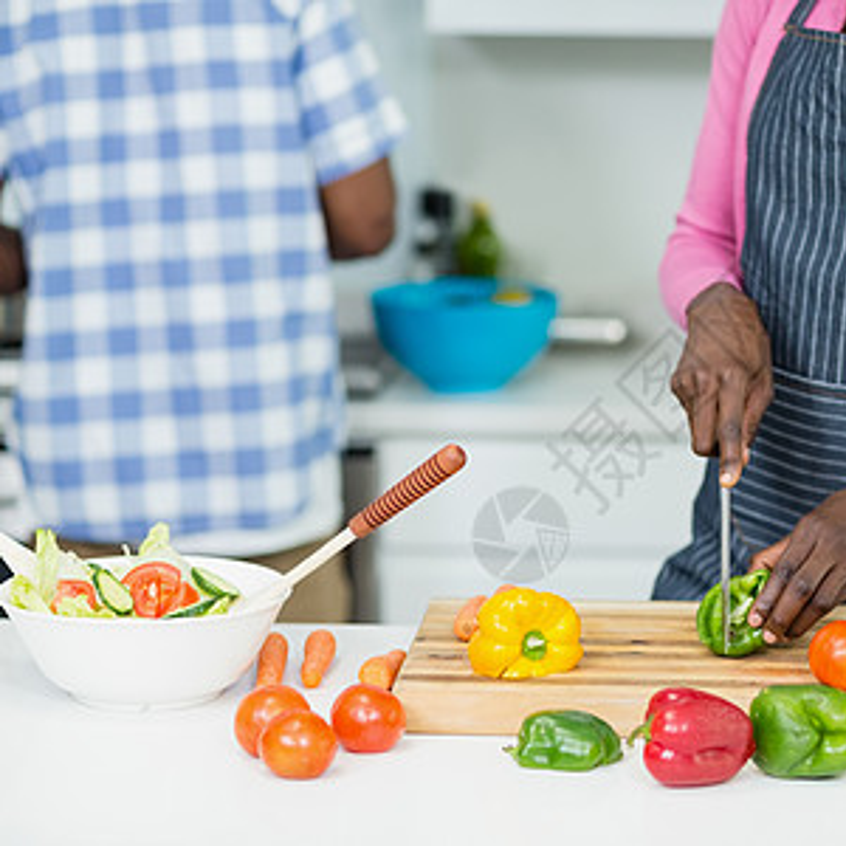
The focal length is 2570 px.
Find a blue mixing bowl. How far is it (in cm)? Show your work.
Position in the image: (463, 331)
Edges: (376, 328), (548, 328)
Apparent size = 548 − 376 = 172 px
Actual size ≈ 23.3 cm
Depth = focal length × actual size ÷ apparent size = 2570 × 23.3 ÷ 172 = 348.1 cm
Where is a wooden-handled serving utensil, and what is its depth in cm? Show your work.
Position in the image: (370, 517)
Edges: (241, 607), (463, 452)
Apparent size = √((463 − 241)² + (607 − 452)²) = 271 px
Actual size ≈ 22.1 cm
Depth = focal length × actual size ÷ apparent size = 2570 × 22.1 ÷ 271 = 209.6 cm
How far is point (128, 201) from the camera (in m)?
2.876
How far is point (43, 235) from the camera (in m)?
2.892
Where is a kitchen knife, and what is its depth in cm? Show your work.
Position in the image: (726, 565)
Edges: (723, 486), (726, 652)
Apparent size = √((726 − 723)² + (652 − 486)²) = 166 px
Actual size ≈ 14.3 cm
Depth = focal length × actual size ÷ apparent size = 2570 × 14.3 ÷ 166 = 221.4 cm
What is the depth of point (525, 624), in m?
2.165
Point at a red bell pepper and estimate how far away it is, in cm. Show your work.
Position in the image: (695, 737)
Edges: (635, 731), (751, 745)
Apparent size = √((751 − 635)² + (745 − 731)²) = 117 px
Actual size ≈ 9.1 cm
Depth = focal length × actual size ÷ apparent size = 2570 × 9.1 ÷ 117 = 199.9 cm
